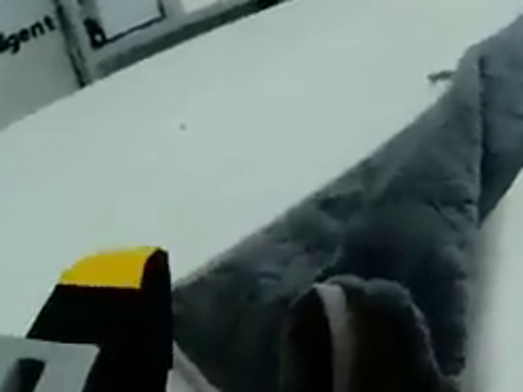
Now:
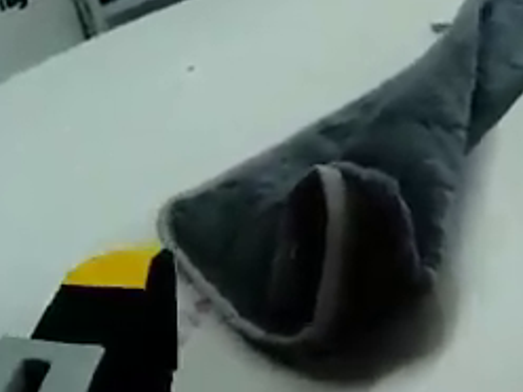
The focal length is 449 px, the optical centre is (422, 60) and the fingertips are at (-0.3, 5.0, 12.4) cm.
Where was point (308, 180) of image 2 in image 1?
[308, 298]
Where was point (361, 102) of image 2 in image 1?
[363, 168]
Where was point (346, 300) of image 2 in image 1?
out of view
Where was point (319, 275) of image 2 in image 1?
out of view
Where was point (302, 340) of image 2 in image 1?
out of view
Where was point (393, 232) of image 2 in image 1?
[408, 346]
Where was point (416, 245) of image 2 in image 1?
[434, 355]
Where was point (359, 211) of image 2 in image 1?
[367, 333]
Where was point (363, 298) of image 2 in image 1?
out of view
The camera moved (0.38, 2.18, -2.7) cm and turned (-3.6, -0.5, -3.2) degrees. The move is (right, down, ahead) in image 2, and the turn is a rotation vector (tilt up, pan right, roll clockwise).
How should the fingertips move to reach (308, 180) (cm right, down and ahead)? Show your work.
In image 1: (308, 298)
Lens distortion: too large to triangulate
Estimated depth ~ 16.1 cm
Right of the camera ~ -4.3 cm
Down from the camera ~ 4.5 cm
From the fingertips = (right, down, depth) - fingertips = (-4.3, 4.5, 16.1) - (-0.3, 5.0, 12.4) = (-4.0, -0.5, 3.7) cm
Between the fingers? no
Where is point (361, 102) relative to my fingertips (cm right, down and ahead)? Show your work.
In image 1: (363, 168)
Lens distortion: too large to triangulate
Estimated depth ~ 34.7 cm
Right of the camera = (x - centre x) * depth / focal length = (361 - 422) * 34.7 / 449 = -4.7 cm
Down from the camera = (y - centre y) * depth / focal length = (102 - 60) * 34.7 / 449 = 3.2 cm
From the fingertips = (right, down, depth) - fingertips = (-4.7, 3.2, 34.7) - (-0.3, 5.0, 12.4) = (-4.4, -1.8, 22.3) cm
Between the fingers? no
